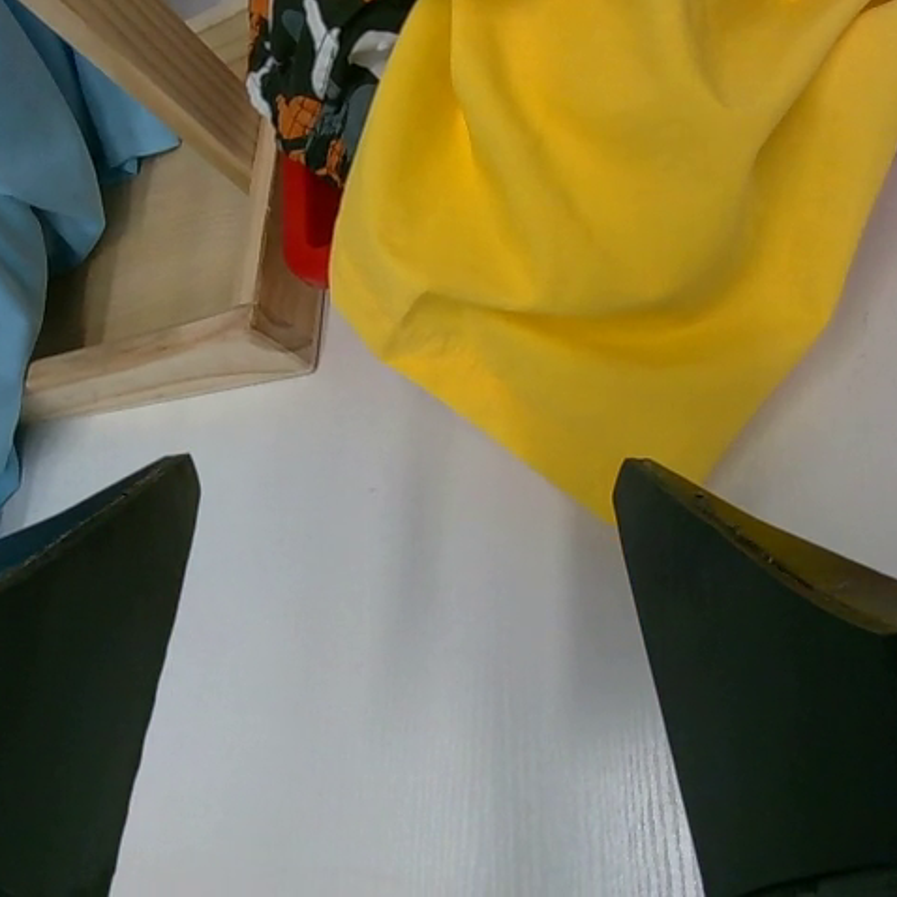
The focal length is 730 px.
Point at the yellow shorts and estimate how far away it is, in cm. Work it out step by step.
Position in the image: (622, 203)
Endpoints: (376, 97), (841, 284)
Apparent size = √((841 − 376)² + (284 − 97)²) = 501 px
Physical size ≈ 16.7 cm
Distance from the camera = focal length × physical size / apparent size = 730 × 16.7 / 501 = 24.3 cm
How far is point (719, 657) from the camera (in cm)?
10.1
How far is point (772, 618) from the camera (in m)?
0.086
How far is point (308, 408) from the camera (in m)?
0.384
